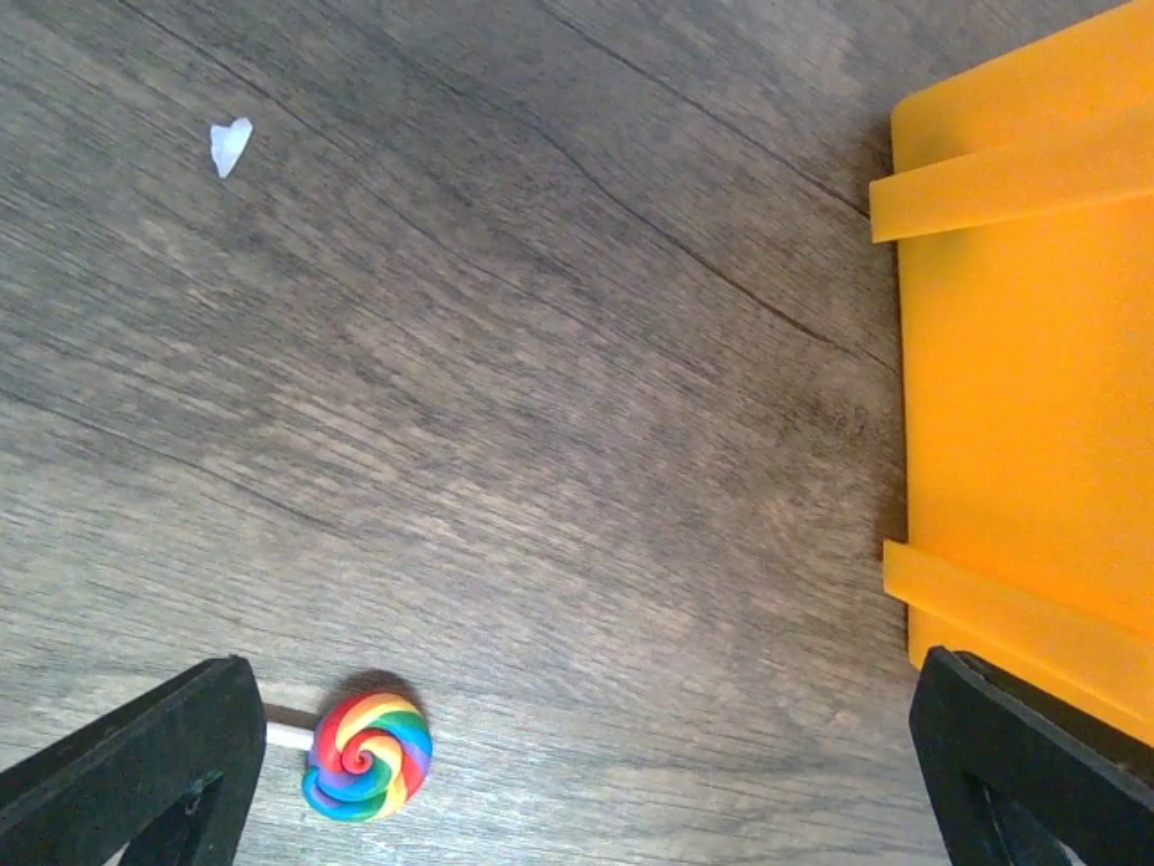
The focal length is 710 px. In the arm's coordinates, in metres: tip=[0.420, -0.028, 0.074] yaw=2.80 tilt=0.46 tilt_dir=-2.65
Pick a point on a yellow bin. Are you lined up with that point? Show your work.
Yellow bin: pixel (1016, 206)
Going straight down, the gripper lands at: (497, 571)
Offset right in the image: about 0.092 m
Offset up in the image: about 0.074 m
Image right, in the arm's axes = (cos(yaw), sin(yaw)) = (cos(2.80), sin(2.80)) = (-0.942, 0.335)
Image up, in the arm's axes = (-sin(yaw), cos(yaw)) = (-0.335, -0.942)
Move = offset right * image right + offset up * image up = 0.092 * (-0.942, 0.335) + 0.074 * (-0.335, -0.942) = (-0.111, -0.039) m
New position = tip + move = (0.420, -0.028) + (-0.111, -0.039) = (0.309, -0.067) m
Length of the move = sqrt((-0.111)^2 + (-0.039)^2) = 0.118 m
Lined up (within 0.02 m)? 0.118 >= 0.02, so no
